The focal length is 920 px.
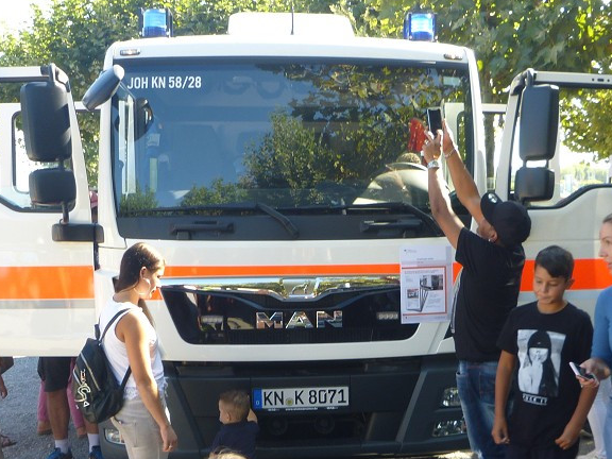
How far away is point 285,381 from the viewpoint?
16.4 feet

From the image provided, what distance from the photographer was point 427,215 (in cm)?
507

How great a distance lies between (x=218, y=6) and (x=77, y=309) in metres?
20.8

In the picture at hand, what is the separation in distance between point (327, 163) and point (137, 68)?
118 cm

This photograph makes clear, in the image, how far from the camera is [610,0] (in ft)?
32.6

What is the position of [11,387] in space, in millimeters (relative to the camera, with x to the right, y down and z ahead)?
(-3232, 1738, 10224)

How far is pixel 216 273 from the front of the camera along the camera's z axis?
16.2ft

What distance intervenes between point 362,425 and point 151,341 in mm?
1467

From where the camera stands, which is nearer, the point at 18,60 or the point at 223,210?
the point at 223,210

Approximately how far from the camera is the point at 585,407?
3.86 m

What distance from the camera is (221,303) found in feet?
16.3

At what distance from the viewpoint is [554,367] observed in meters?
3.96

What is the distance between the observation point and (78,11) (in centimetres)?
2387

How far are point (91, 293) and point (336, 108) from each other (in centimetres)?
179

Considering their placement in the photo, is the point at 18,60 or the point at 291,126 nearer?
the point at 291,126

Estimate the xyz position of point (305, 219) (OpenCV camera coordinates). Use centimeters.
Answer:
(0, -5, 501)

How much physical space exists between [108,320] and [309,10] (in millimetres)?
19810

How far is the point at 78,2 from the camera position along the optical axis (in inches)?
946

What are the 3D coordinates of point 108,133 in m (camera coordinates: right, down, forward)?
(-1.09, -0.53, 5.25)

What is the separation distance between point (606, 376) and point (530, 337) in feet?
1.67
